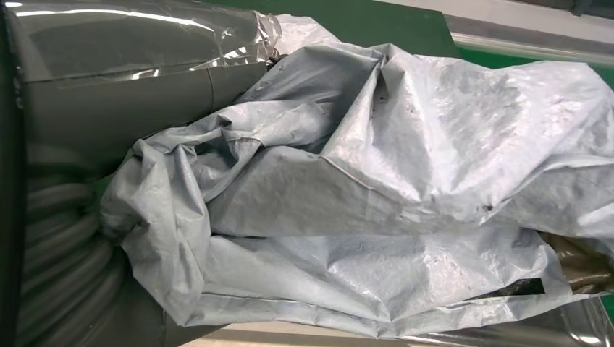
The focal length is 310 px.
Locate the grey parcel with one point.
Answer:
[377,188]

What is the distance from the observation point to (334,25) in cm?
58.0
